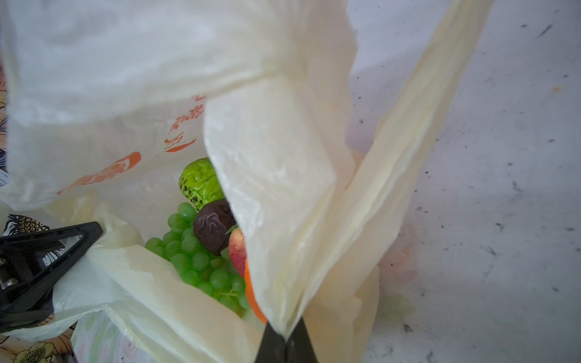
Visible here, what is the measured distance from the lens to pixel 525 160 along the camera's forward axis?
0.432 ft

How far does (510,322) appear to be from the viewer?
4.43 inches

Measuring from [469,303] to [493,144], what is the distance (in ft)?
0.340

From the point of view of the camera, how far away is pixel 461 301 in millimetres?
126

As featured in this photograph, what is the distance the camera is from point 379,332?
0.144 m

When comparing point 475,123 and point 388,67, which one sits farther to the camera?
point 388,67

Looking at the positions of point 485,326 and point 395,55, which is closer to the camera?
point 485,326

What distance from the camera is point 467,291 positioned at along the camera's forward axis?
127 mm

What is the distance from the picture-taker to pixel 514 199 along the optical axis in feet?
0.421

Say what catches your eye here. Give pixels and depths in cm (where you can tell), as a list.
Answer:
- dark fruit (213, 229): 20.5 cm
- grapes (194, 261)

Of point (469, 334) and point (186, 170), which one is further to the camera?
point (186, 170)

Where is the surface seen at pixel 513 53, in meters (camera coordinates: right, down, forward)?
(0.176, -0.100, 0.156)

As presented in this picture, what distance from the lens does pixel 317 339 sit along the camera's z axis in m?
0.102

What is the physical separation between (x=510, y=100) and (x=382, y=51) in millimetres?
131

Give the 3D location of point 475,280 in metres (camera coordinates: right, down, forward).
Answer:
(0.119, 0.051, 0.126)

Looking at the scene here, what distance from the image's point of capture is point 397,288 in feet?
0.483

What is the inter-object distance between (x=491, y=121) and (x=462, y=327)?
136 millimetres

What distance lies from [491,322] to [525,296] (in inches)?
0.86
